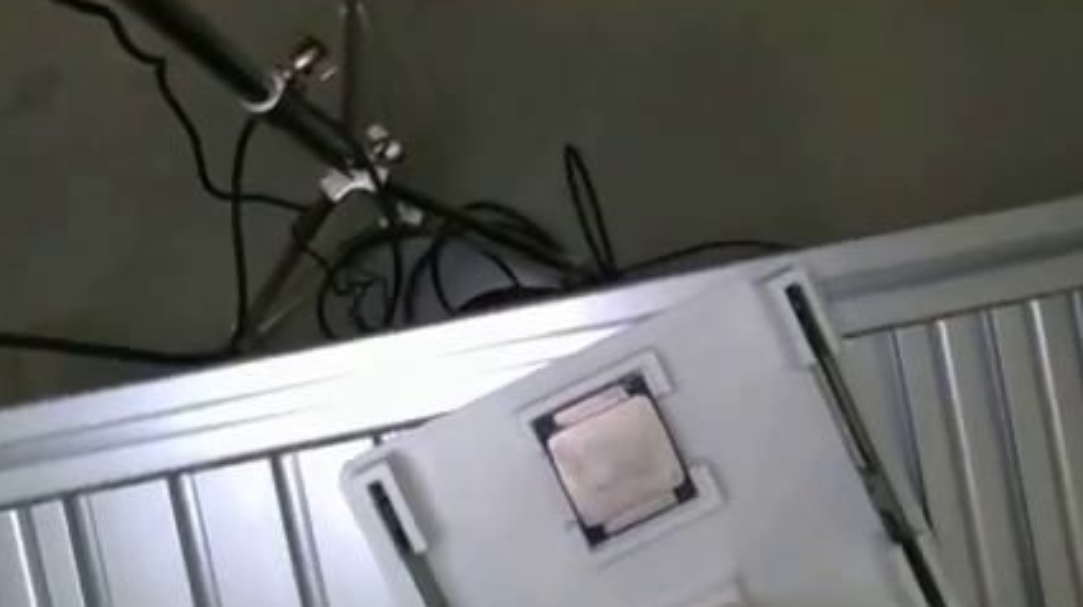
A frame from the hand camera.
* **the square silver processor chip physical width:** 42 millimetres.
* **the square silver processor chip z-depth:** 371 millimetres.
